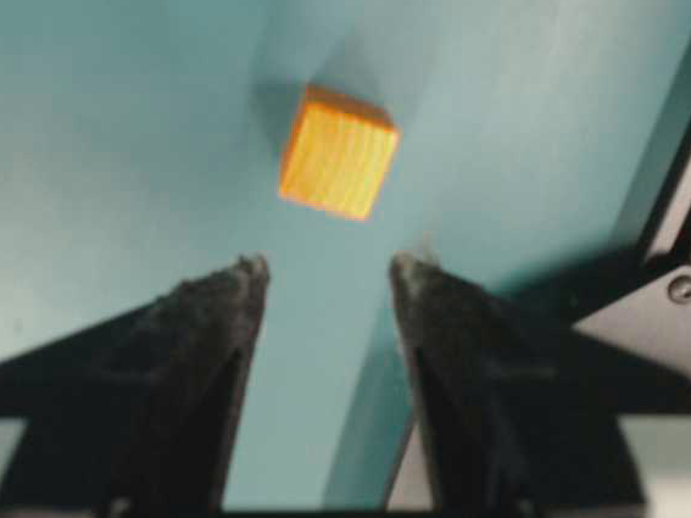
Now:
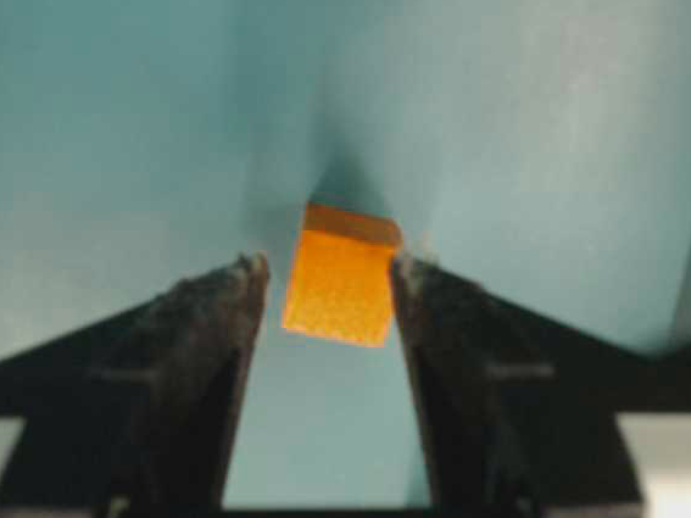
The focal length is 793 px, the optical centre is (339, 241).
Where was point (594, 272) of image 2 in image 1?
[554, 173]
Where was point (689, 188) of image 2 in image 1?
[647, 106]
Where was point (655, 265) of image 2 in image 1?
[608, 171]
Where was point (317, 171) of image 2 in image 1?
[320, 54]
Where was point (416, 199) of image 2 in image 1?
[407, 90]
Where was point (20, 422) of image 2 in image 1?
on the gripper
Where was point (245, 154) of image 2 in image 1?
[256, 30]
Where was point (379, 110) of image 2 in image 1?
[384, 2]
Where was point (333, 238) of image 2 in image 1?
[336, 115]
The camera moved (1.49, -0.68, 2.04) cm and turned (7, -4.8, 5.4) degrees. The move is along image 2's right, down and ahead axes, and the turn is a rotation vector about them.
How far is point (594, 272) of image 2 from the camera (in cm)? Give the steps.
In image 1: (554, 173)
Lens distortion: small
Corrected for the turn = (554, 173) rotated by (-7, 4.8, -5.4) degrees = (623, 246)
Parallax in x = 623 - 594 = 29 px
Pixels from centre = 623 - 339 = 284 px
Depth = (focal length * move right - pixels from centre * move ahead) / parallax = (793 * 1.49 - 284 * 2.04) / 29 = (1181.57 - 579.36) / 29 = 602.21 / 29 = 20.8 cm
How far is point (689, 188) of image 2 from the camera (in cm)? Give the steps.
In image 1: (647, 106)
Lens distortion: small
Corrected for the turn = (647, 106) rotated by (-7, 4.8, -5.4) degrees = (711, 169)
Parallax in x = 711 - 689 = 22 px
Pixels from centre = 711 - 339 = 372 px
Depth = (focal length * move right - pixels from centre * move ahead) / parallax = (793 * 1.49 - 372 * 2.04) / 22 = (1181.57 - 758.88) / 22 = 422.69 / 22 = 19.2 cm
